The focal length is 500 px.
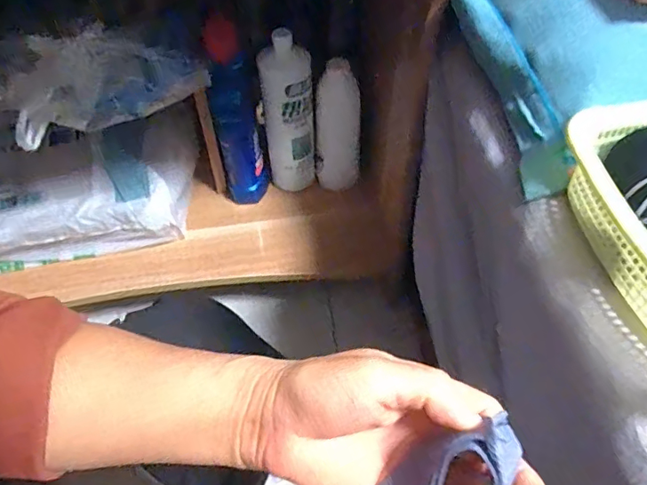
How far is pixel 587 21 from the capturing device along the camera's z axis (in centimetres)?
37.3

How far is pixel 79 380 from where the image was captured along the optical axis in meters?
0.259

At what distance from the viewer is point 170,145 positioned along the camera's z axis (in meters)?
0.774

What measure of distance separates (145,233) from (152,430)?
0.544 meters

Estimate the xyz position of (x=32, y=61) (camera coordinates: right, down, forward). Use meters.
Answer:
(-0.330, -0.206, 0.583)

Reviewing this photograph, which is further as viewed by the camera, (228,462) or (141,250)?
(141,250)

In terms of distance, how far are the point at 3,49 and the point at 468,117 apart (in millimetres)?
507

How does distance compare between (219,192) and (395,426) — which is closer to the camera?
(395,426)

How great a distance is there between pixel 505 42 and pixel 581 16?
0.190ft

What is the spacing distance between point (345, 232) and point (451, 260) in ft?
0.830

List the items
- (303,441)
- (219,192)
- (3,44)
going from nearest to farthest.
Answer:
1. (303,441)
2. (3,44)
3. (219,192)

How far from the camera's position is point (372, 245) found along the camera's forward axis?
0.739 metres

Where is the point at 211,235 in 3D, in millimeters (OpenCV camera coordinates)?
(-178, -11, 806)

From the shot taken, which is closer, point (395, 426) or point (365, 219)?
point (395, 426)

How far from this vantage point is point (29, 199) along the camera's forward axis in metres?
0.735

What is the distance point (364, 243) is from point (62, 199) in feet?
1.444

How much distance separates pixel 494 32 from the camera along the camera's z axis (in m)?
0.411

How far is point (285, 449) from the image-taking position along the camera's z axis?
237 millimetres

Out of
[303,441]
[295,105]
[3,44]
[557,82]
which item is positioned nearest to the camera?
[303,441]

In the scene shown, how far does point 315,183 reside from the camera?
83.7 centimetres

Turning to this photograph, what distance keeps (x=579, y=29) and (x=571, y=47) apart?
0.016 metres

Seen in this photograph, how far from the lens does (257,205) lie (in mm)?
836

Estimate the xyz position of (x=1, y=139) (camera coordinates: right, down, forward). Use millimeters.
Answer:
(-481, -154, 769)
